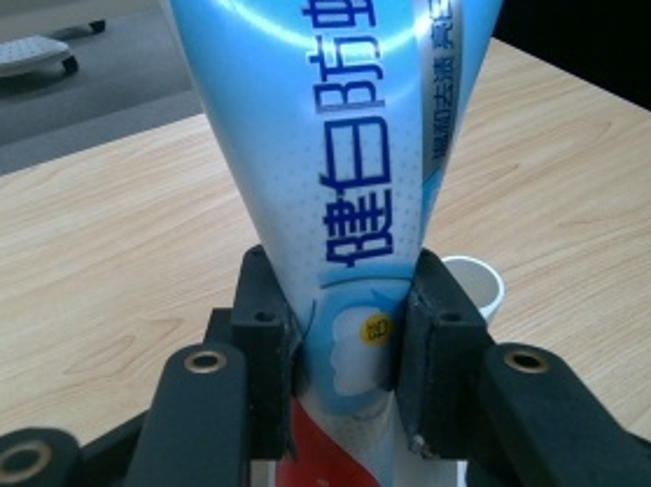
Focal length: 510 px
> Camera distance of the spot at (x=635, y=224)? Tell me briefly.
31.9 centimeters or so.
> Please compare the spot at (x=213, y=450) and the spot at (x=624, y=57) and say which is nearer to the camera. Tell me briefly.
The spot at (x=213, y=450), I think.
> how far is it the spot at (x=68, y=208) to the spot at (x=624, y=57)
Tell me briefly.
They're about 97.2 centimeters apart.
